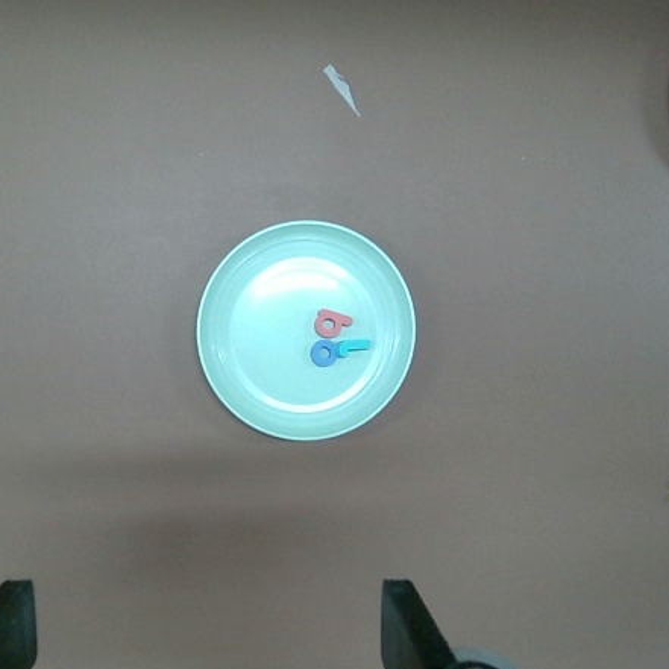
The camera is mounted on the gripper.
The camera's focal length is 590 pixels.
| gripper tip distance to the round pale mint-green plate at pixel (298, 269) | 41.6cm |
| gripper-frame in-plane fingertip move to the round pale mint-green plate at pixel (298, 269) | 5.6cm to the right / 12.2cm up |
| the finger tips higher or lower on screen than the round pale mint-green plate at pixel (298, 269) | lower |
